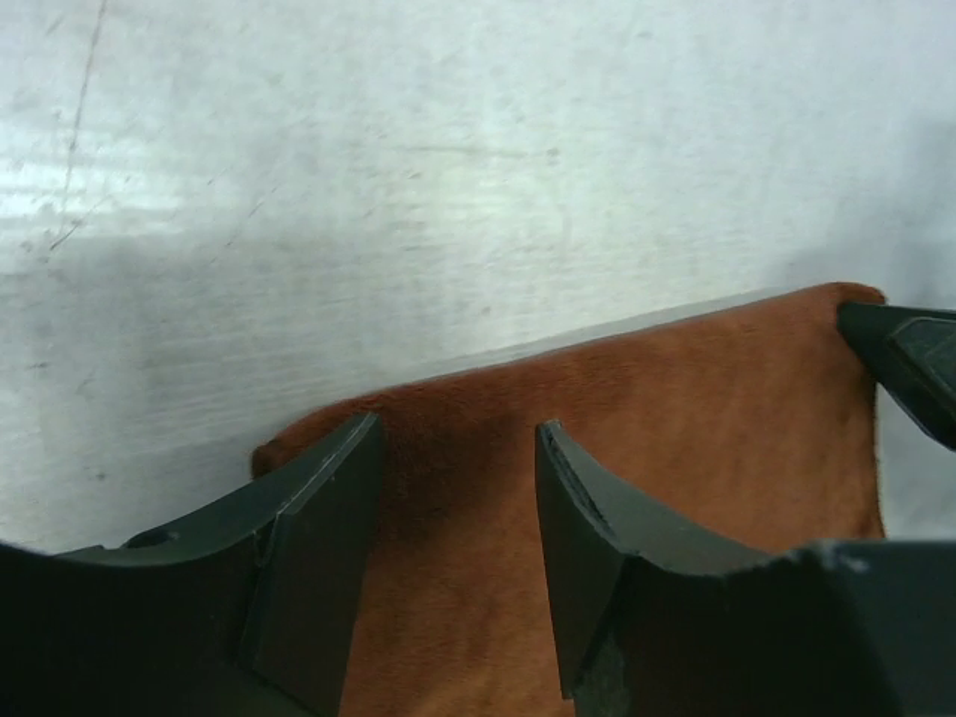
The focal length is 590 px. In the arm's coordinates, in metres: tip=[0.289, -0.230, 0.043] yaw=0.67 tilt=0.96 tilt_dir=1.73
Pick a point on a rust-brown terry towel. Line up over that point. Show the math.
Rust-brown terry towel: pixel (735, 411)
Spot straight below the gripper: (428, 424)
Offset right in the image ≈ 0.138 m
Offset up in the image ≈ -0.009 m, after correcting for the viewing angle (in raw pixels, the point is above the landing spot)
Image right, in the arm's axes = (cos(yaw), sin(yaw)) = (cos(0.67), sin(0.67)) = (0.784, 0.621)
Image up, in the arm's axes = (-sin(yaw), cos(yaw)) = (-0.621, 0.784)
Move = offset right * image right + offset up * image up = 0.138 * (0.784, 0.621) + (-0.009) * (-0.621, 0.784) = (0.114, 0.079) m
Target = tip + move = (0.289, -0.230) + (0.114, 0.079) = (0.403, -0.151) m
Distance to move = sqrt(0.114^2 + 0.079^2) = 0.139 m
Already lined up (within 0.02 m)? 0.139 >= 0.02, so no
